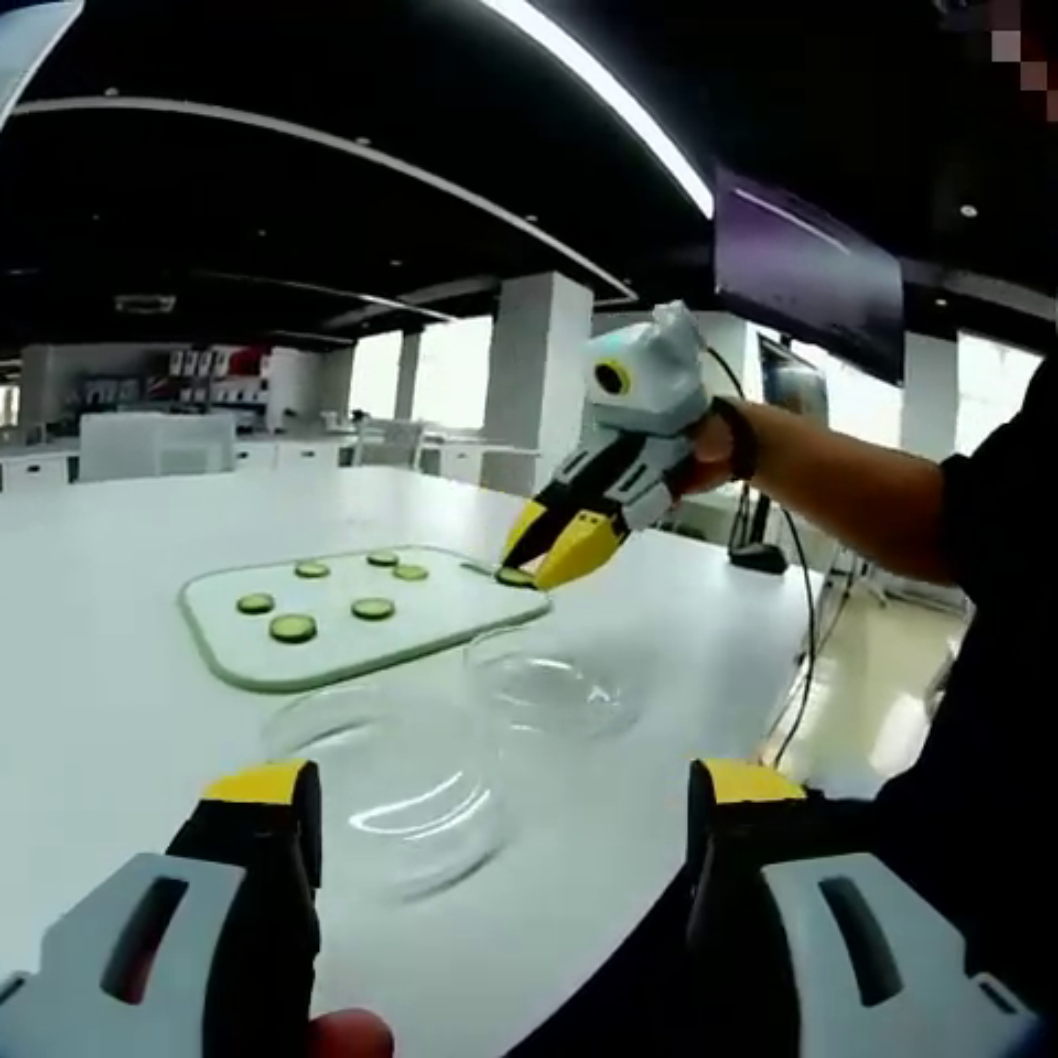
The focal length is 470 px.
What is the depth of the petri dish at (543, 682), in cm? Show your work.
True size ≈ 10.8 cm
Edges: (465, 669), (637, 696)
Apparent size = √((637 - 465)² + (696 - 669)²) = 174 px
Depth = focal length × true size / apparent size = 470 × 10.8 / 174 = 29.2 cm
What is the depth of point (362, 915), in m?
0.108
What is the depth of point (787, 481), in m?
0.308
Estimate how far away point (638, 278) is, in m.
4.183
